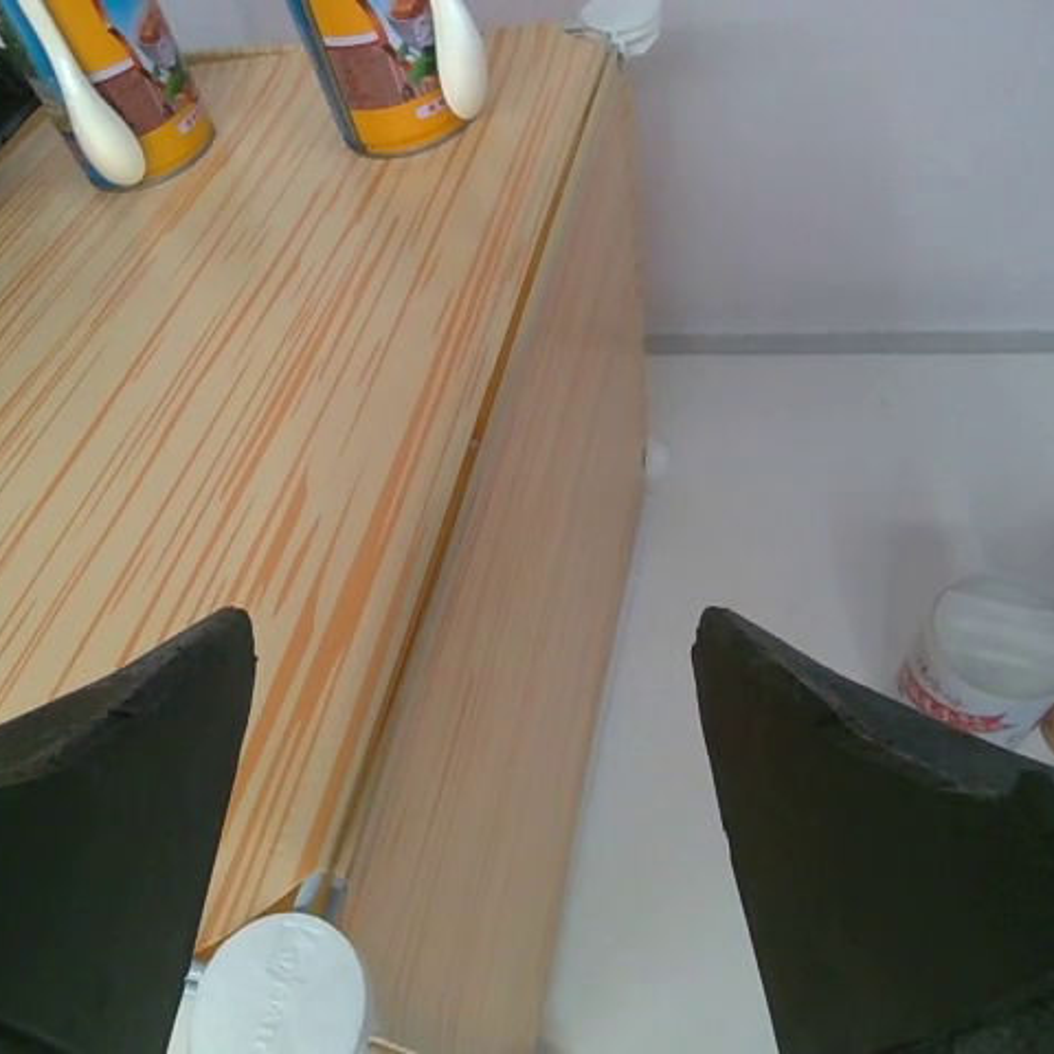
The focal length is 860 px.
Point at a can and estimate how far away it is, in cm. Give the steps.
Location: (372, 49)
Edges: (323, 84), (435, 53)
Size in the image = √((435 − 323)² + (84 − 53)²) = 116 px
Real size ≈ 4.7 cm
Distance = focal length × real size / size in the image = 860 × 4.7 / 116 = 34.8 cm
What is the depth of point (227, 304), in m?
0.318
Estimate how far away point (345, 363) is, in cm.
28.1
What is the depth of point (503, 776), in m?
0.306
